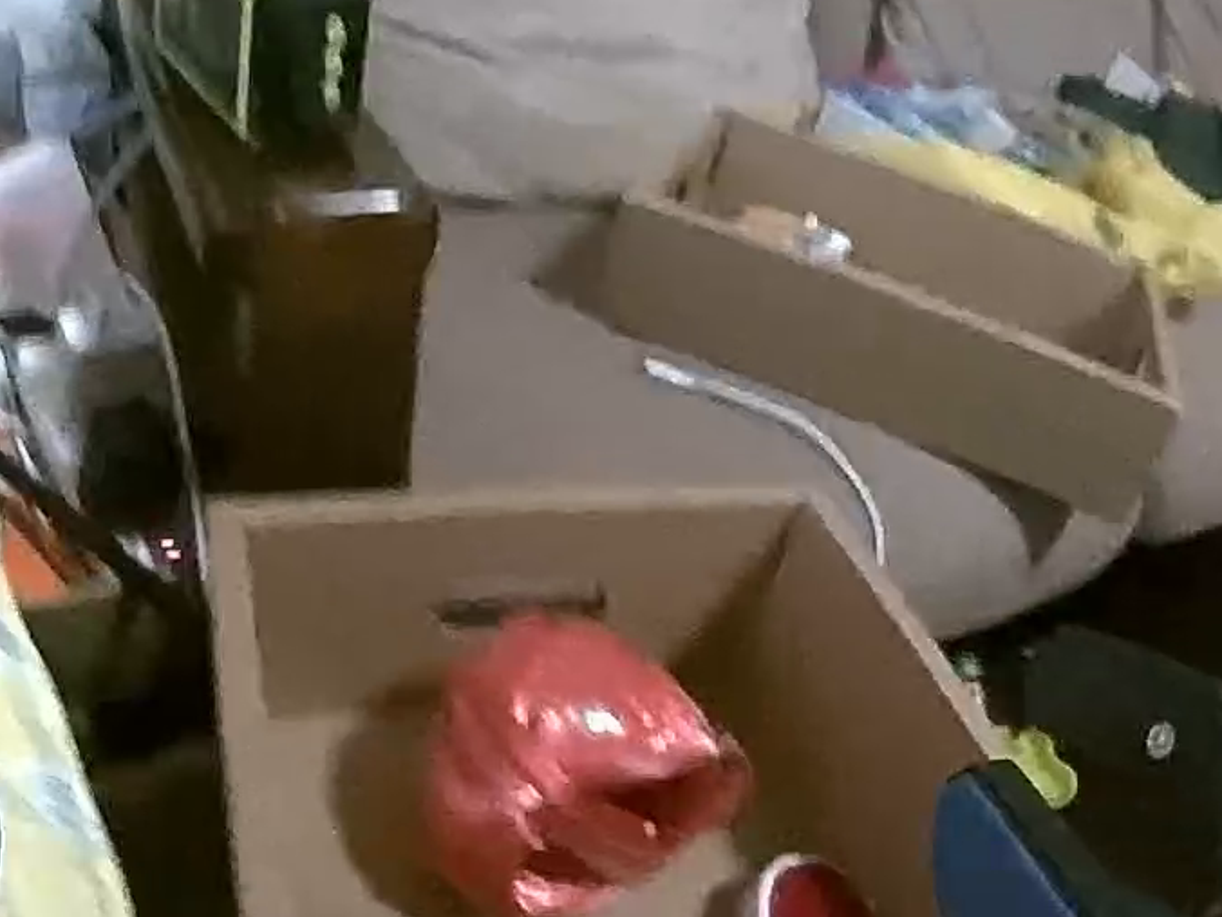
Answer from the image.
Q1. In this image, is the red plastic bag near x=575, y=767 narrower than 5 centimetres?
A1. No.

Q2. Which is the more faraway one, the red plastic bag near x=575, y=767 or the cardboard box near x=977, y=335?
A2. Probably the cardboard box.

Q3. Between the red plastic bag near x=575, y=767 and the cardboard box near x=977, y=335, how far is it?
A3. About 39.5 centimetres.

